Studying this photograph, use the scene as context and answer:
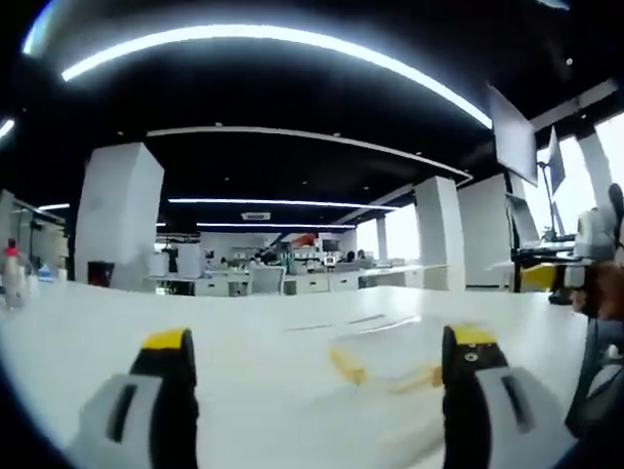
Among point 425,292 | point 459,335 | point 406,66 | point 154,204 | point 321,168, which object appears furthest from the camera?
point 321,168

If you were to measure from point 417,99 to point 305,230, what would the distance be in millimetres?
4630

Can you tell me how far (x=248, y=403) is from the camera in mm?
194

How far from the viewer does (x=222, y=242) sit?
18.966 ft

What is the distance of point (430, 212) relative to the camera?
14.086 ft

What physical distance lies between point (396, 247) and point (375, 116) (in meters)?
4.105

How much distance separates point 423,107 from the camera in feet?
7.364

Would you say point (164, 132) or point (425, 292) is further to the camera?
point (164, 132)

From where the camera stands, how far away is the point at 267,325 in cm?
56.6

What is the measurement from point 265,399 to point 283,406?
0.090 feet

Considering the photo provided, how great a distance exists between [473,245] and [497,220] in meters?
0.942

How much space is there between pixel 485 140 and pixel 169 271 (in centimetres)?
548.3

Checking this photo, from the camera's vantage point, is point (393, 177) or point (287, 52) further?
point (393, 177)

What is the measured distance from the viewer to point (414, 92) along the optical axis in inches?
79.44

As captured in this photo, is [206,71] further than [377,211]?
No

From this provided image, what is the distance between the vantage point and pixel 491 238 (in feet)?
12.481

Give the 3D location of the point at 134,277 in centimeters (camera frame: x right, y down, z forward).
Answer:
(-234.9, 57.7, 209.5)

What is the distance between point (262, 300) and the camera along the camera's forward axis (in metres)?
1.014

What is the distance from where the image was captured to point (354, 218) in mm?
6006

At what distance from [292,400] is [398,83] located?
2771mm

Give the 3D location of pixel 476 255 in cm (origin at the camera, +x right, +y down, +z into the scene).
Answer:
(409.5, 52.6, 419.6)

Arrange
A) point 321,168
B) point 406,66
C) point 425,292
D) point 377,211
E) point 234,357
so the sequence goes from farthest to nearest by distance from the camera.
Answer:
point 377,211 > point 321,168 > point 406,66 > point 425,292 > point 234,357

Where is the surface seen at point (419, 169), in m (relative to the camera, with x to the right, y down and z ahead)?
(2.270, -1.360, 4.010)
